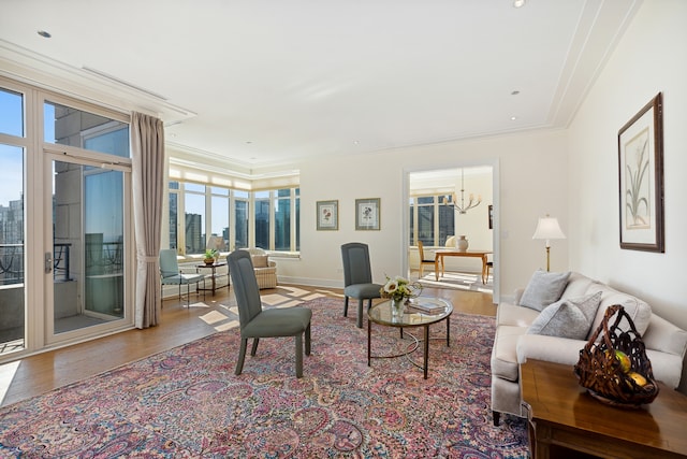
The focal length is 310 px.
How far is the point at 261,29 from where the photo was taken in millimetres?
2504

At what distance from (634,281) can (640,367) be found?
134 cm

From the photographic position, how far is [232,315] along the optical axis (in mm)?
4551

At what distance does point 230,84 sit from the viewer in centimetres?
345

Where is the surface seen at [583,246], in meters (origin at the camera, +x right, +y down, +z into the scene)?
(3.00, 0.21, 3.90)

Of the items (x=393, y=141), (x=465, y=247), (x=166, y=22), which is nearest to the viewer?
(x=166, y=22)

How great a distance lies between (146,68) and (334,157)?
3922 millimetres

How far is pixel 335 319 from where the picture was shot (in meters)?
4.26

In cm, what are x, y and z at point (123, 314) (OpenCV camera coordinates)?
(-279, 108, 397)

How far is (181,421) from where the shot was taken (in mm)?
2041

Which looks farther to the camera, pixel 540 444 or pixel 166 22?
pixel 166 22

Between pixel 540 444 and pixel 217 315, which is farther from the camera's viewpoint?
pixel 217 315

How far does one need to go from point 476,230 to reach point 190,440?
28.2 feet

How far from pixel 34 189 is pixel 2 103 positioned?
32.7 inches

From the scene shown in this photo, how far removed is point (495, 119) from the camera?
4.52 meters

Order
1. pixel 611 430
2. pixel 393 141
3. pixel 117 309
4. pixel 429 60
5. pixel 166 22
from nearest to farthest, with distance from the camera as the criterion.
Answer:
pixel 611 430
pixel 166 22
pixel 429 60
pixel 117 309
pixel 393 141

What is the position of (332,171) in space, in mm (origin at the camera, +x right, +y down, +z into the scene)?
(-241, -1239, 6680)

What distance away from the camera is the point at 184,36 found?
259cm

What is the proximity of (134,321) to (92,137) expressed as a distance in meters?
2.32

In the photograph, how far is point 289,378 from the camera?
2.59 metres

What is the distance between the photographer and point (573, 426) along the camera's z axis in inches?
47.1

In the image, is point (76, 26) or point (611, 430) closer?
point (611, 430)

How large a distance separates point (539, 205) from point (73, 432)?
582 cm
